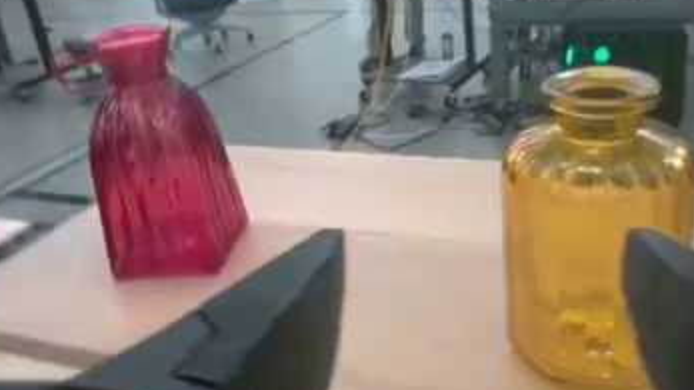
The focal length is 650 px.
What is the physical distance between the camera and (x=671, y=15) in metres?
2.459

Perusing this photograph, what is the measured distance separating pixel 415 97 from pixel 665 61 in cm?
131.4

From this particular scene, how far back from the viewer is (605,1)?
8.656ft

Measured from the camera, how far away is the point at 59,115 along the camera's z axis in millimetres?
3918

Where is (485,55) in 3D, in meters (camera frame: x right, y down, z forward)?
(0.748, -0.755, 3.405)

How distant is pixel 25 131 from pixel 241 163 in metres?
3.717

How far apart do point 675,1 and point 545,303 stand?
2784 mm

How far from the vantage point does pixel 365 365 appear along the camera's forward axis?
24.1 centimetres

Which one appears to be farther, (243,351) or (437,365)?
(437,365)

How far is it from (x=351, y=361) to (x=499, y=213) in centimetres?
12.1

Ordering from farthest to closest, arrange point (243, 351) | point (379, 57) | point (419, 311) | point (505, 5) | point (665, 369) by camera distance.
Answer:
point (379, 57)
point (505, 5)
point (419, 311)
point (665, 369)
point (243, 351)

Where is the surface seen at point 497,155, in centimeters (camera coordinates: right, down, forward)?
(63.5, -16.9, 268.3)

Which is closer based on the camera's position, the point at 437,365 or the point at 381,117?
the point at 437,365

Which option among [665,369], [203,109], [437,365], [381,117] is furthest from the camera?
[381,117]

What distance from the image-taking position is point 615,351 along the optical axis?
20.0cm

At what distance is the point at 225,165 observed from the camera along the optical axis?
1.052 feet

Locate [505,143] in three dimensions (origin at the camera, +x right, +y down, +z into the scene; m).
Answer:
(0.691, -0.226, 2.767)

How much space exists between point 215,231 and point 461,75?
3.161 meters

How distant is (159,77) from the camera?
297 millimetres

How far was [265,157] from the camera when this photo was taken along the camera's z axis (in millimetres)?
426

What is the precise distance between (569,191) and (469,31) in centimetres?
337.6

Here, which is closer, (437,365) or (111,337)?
(437,365)

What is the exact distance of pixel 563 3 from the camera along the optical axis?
2.728 meters
